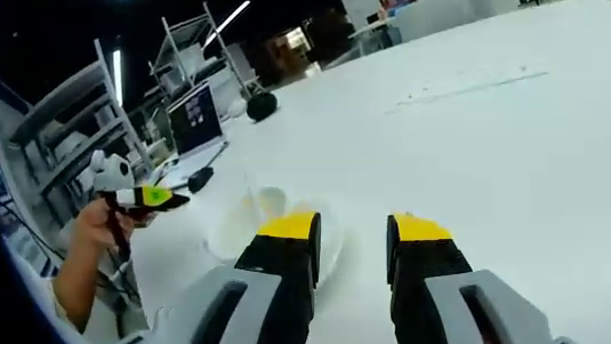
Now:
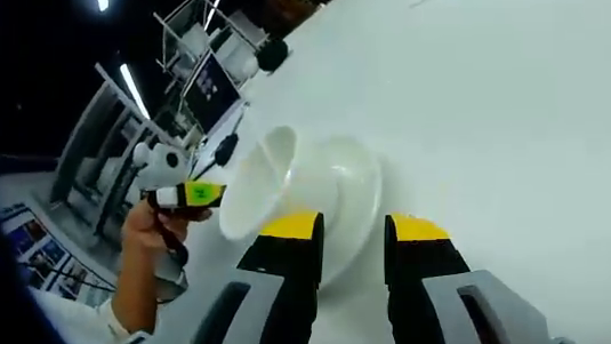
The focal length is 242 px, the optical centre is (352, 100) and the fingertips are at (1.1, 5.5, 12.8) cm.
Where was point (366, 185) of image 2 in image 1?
[332, 239]
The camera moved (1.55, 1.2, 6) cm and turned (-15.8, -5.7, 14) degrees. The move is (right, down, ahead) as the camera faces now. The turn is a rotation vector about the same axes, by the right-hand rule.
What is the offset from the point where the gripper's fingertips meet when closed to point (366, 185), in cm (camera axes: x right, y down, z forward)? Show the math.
In image 1: (332, 239)
Lens distortion: too large to triangulate
Depth ≈ 16.9 cm
Right of the camera ≈ 1.0 cm
Down from the camera ≈ 6.2 cm
Offset = (right, down, depth) − fingertips = (1.0, 6.2, 16.9) − (1.1, 5.5, 12.8) = (-0.1, 0.7, 4.1) cm
Would the fingertips close on that exact spot? no
